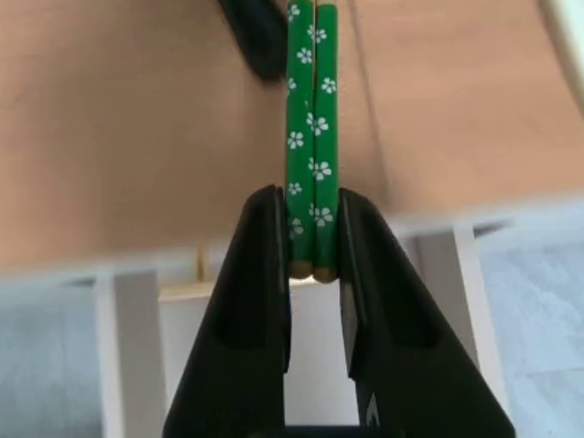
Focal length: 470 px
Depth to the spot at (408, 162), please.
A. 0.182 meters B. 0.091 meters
A.
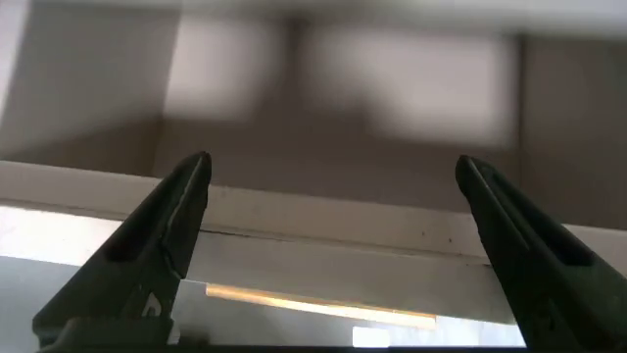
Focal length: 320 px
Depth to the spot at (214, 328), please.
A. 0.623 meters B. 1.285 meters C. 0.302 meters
A.
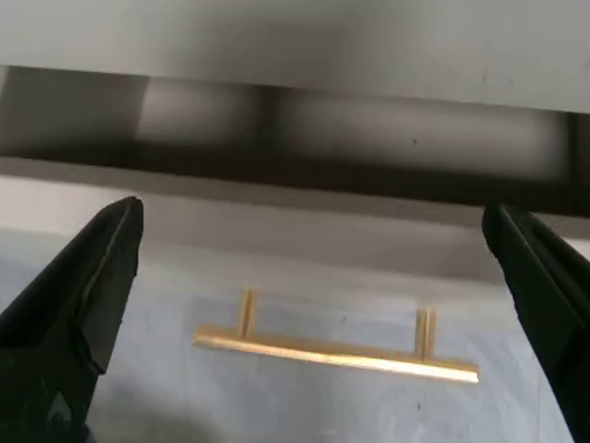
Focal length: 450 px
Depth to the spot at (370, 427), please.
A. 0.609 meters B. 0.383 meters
A.
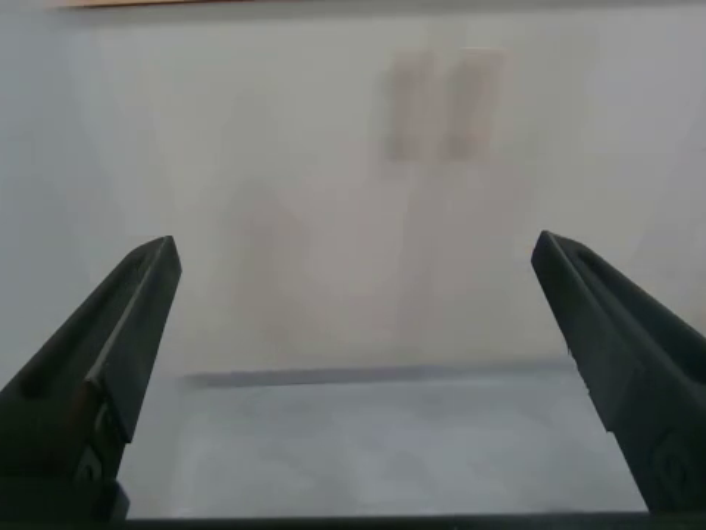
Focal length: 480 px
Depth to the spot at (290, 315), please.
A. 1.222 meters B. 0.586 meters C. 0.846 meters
C.
